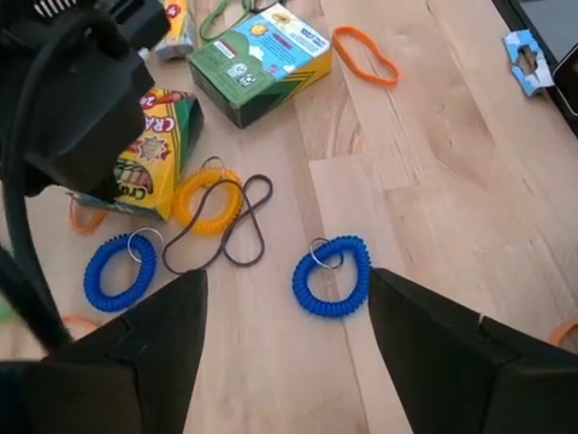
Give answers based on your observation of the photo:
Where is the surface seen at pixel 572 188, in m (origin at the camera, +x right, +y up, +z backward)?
(0.194, 0.019, -0.284)

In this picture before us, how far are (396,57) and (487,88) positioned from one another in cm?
7.6

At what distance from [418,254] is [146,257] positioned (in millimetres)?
182

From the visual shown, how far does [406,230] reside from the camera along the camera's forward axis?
271 millimetres

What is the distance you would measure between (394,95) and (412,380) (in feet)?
0.912

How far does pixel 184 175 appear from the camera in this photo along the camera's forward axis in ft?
0.961

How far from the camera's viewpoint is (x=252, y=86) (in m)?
0.294

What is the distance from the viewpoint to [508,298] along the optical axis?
9.87 inches

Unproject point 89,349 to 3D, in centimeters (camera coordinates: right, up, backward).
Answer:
(-3.2, -2.1, -6.0)

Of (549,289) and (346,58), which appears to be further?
(346,58)

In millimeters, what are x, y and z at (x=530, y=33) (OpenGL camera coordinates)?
(203, 156, -348)

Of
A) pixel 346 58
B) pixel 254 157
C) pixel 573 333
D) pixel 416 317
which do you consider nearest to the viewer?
pixel 416 317

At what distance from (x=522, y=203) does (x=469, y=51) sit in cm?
14.4

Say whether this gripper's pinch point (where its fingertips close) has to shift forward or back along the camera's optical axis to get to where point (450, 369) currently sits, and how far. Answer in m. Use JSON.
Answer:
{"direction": "back", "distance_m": 0.038}

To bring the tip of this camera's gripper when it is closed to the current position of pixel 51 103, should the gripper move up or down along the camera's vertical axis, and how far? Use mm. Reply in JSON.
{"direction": "up", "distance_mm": 66}

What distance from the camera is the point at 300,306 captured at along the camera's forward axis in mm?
249

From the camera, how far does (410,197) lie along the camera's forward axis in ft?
0.926

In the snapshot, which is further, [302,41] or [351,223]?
[302,41]

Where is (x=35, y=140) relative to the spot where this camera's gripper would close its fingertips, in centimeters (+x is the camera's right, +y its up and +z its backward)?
(-9.5, 4.9, -2.7)

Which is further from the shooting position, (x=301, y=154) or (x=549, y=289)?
(x=301, y=154)

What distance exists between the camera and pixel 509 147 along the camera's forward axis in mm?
299

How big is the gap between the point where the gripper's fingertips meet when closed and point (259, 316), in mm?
145

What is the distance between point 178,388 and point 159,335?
1.9cm

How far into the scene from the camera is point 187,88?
13.06 inches

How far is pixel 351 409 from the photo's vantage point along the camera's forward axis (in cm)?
22.3

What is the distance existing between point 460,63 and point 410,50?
42 millimetres

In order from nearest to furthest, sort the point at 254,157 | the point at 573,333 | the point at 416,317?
1. the point at 416,317
2. the point at 573,333
3. the point at 254,157
